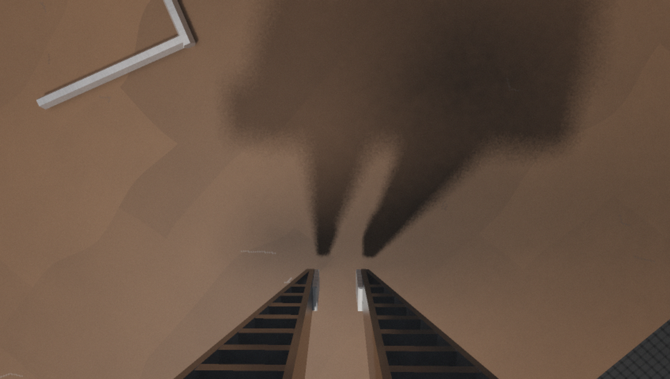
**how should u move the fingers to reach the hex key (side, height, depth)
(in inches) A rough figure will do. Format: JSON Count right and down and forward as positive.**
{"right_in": -3, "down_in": -3, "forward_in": 1}

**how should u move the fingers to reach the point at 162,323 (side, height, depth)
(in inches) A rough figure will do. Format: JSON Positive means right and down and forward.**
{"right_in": -3, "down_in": 1, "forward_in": 1}

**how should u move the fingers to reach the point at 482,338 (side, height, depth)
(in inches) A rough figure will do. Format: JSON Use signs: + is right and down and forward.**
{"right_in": 3, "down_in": 1, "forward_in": 0}

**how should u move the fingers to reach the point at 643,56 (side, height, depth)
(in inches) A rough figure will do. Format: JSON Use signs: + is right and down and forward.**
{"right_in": 5, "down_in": -4, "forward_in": 0}

